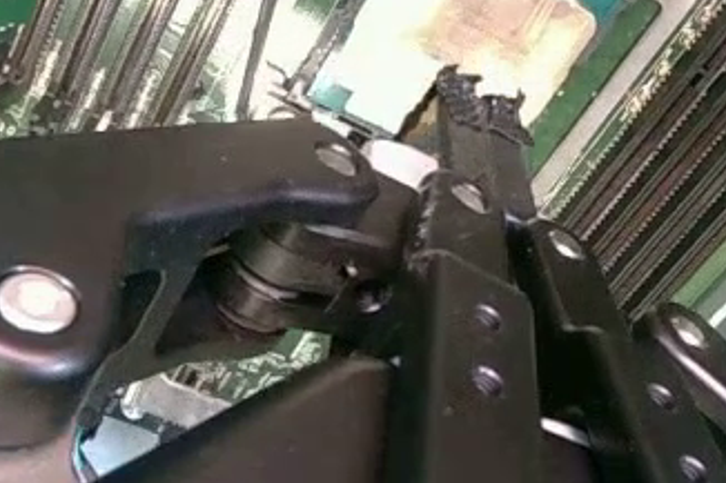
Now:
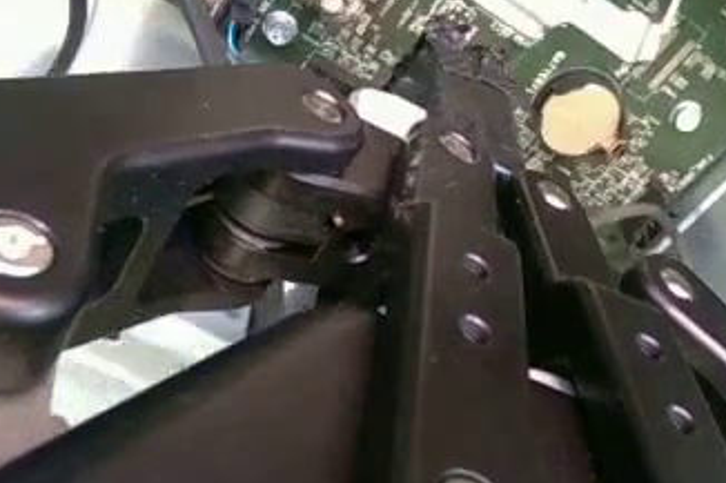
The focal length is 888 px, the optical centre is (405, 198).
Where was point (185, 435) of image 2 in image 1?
on the gripper
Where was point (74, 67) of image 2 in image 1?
out of view
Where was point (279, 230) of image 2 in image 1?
moved
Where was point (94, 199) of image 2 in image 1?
on the gripper
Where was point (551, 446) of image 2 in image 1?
on the gripper
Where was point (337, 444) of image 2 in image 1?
on the gripper
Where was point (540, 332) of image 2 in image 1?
on the gripper
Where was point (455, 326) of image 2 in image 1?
on the gripper
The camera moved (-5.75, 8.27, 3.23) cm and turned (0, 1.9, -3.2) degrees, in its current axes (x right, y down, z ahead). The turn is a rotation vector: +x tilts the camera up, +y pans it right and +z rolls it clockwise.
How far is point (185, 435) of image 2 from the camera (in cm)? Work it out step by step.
Same point in image 1: it moves with the camera, so can't triangulate
Depth ≈ 6.8 cm
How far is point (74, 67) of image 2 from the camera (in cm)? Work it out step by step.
Same point in image 1: out of view, so can't triangulate
Depth ≈ 21.7 cm
